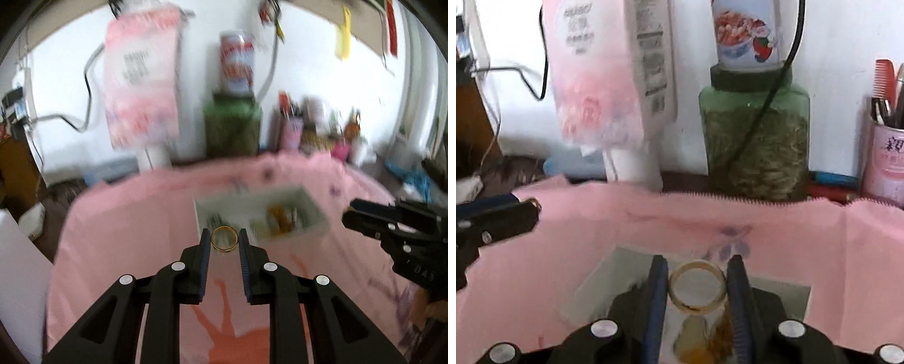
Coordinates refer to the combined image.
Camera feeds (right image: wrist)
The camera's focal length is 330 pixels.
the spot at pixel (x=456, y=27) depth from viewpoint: 48.9 centimeters
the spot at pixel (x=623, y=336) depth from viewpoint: 7.8 centimeters
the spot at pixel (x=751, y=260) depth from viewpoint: 32.6 centimeters
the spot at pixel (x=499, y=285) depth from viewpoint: 34.4 centimeters
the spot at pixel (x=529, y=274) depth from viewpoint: 35.5 centimeters
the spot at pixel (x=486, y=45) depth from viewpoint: 54.2 centimeters
